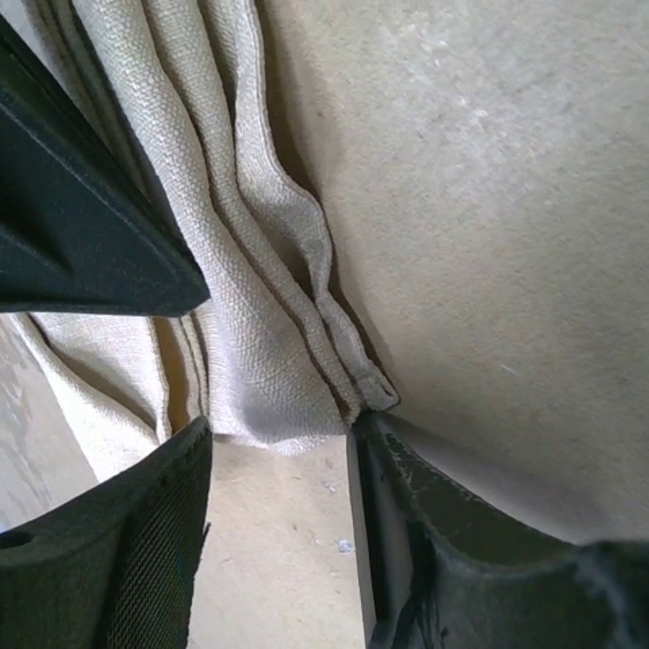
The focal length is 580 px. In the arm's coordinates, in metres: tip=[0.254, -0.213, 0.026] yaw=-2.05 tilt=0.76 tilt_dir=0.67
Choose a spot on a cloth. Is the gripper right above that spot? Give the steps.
Cloth: pixel (257, 364)
Going straight down, the gripper lands at: (298, 421)
Gap right in the image ≈ -0.010 m
Gap up in the image ≈ 0.015 m
Image right, in the arm's axes = (cos(yaw), sin(yaw)) = (cos(-2.05), sin(-2.05)) = (-0.461, -0.887)
Image up, in the arm's axes = (-sin(yaw), cos(yaw)) = (0.887, -0.461)
Move = gap right * image right + gap up * image up = -0.010 * (-0.461, -0.887) + 0.015 * (0.887, -0.461) = (0.018, 0.002) m
Goal = tip + move = (0.254, -0.213) + (0.018, 0.002) = (0.272, -0.211) m
Length of the move = sqrt(0.018^2 + 0.002^2) = 0.018 m
Lined up (within 0.02 m)? 0.018 < 0.02, so yes
